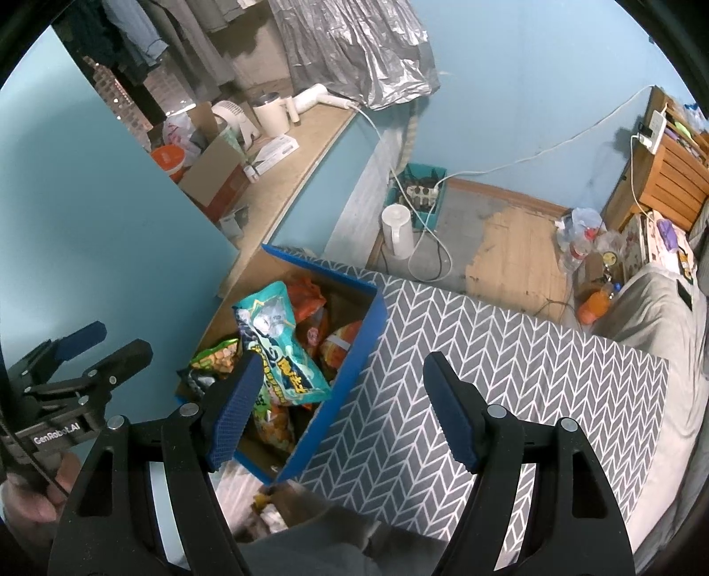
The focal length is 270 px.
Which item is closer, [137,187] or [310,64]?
[137,187]

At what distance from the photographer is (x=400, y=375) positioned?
0.411 metres

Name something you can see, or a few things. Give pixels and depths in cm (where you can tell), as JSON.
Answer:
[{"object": "teal bag", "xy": [279, 350], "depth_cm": 32.5}, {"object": "box", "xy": [355, 367]}]

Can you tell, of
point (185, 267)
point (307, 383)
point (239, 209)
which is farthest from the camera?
point (239, 209)

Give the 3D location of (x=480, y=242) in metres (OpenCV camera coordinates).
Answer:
(0.686, -0.219, 1.238)

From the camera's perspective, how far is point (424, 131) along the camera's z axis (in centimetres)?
117.6

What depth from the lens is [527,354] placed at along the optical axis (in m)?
0.362

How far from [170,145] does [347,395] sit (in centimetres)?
62.4

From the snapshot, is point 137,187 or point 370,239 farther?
point 370,239

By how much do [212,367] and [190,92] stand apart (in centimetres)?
127.0

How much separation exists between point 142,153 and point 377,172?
102.4 centimetres

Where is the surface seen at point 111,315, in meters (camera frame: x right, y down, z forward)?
(-0.376, 0.047, 0.324)

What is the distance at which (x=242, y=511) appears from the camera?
2.576ft

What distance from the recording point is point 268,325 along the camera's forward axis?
1.079 ft

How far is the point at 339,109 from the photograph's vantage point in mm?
764

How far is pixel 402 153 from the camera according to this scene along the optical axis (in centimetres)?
122.3

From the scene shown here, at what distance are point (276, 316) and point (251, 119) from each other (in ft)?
2.444

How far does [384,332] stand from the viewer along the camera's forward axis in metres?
0.449
